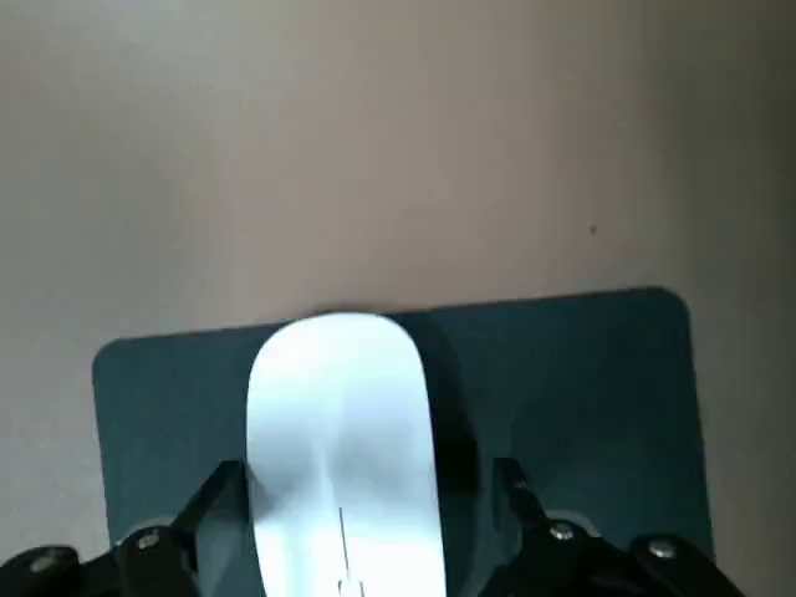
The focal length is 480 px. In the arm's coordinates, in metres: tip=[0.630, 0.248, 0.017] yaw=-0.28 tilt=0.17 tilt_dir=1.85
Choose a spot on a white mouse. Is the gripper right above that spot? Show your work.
White mouse: pixel (342, 437)
Going straight down, the gripper lands at: (373, 469)
Error right in the image: about -0.007 m
Error up in the image: about 0.015 m
Image right, in the arm's axes = (cos(yaw), sin(yaw)) = (cos(-0.28), sin(-0.28)) = (0.961, -0.276)
Image up, in the arm's axes = (-sin(yaw), cos(yaw)) = (0.276, 0.961)
Move = error right * image right + error up * image up = -0.007 * (0.961, -0.276) + 0.015 * (0.276, 0.961) = (-0.003, 0.016) m
Goal = tip + move = (0.630, 0.248) + (-0.003, 0.016) = (0.627, 0.264) m
Length of the move = sqrt((-0.003)^2 + 0.016^2) = 0.016 m
Lined up (within 0.02 m)? 0.016 < 0.02, so yes
